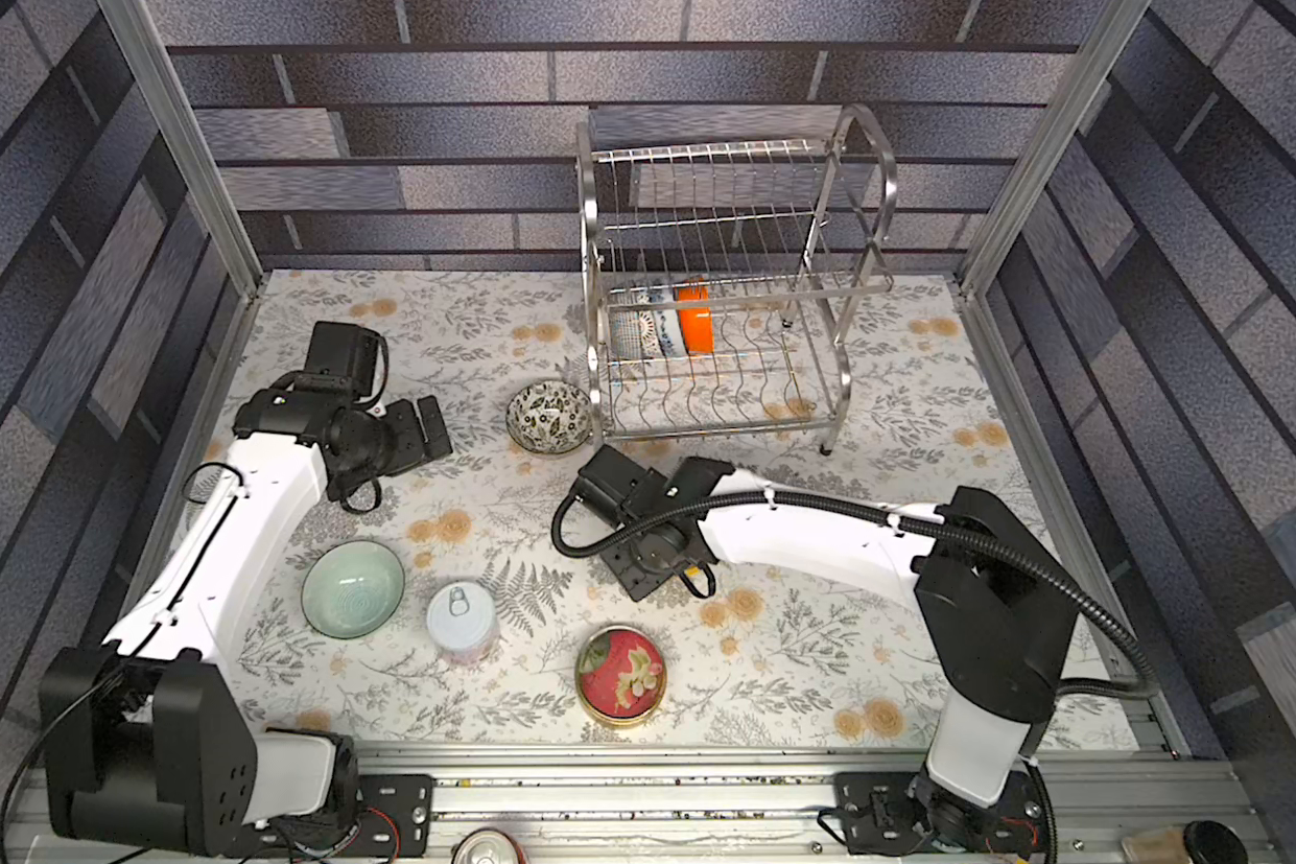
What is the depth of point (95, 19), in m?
0.882
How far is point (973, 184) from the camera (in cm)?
114.8
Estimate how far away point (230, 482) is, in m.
0.527
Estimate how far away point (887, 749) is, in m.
0.806
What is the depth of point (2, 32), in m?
0.731
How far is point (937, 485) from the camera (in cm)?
100.3
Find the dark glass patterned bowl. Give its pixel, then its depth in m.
(628, 325), 1.006 m
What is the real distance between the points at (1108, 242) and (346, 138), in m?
1.027
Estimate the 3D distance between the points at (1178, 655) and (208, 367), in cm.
132.8
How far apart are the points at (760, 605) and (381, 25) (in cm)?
84.9
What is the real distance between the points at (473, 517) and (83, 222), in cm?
56.9
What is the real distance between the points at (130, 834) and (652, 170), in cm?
97.0
